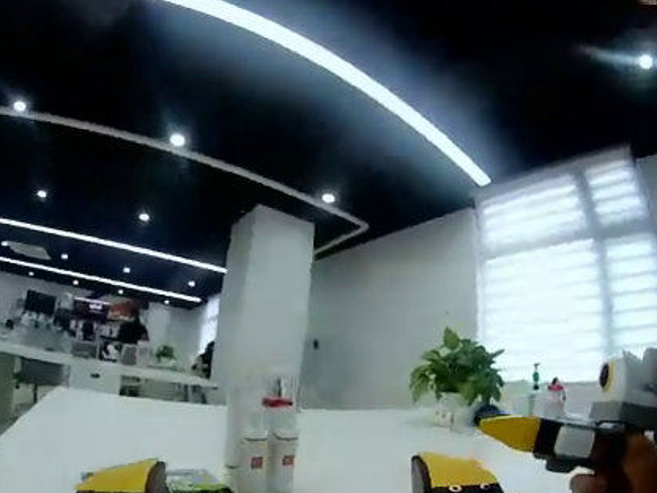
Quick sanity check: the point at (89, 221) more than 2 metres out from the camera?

Yes.

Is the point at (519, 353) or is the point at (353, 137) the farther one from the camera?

The point at (353, 137).

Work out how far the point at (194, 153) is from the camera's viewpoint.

2.66 metres.

